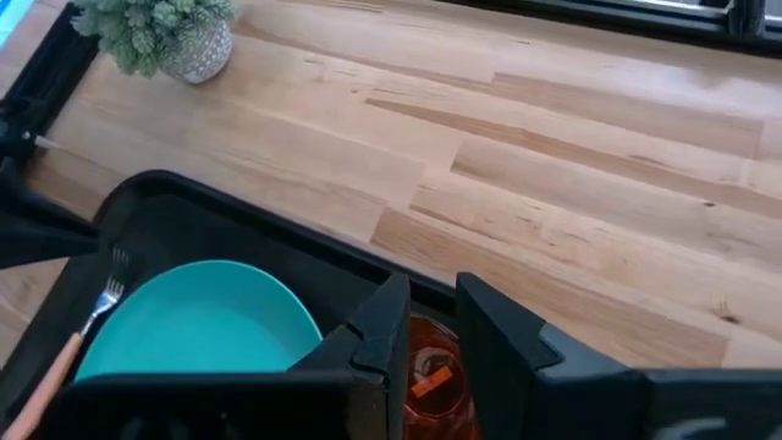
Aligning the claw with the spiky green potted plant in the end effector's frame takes 0.237 meters to the left and 0.089 meters up.
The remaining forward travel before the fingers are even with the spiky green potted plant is 0.325 meters.
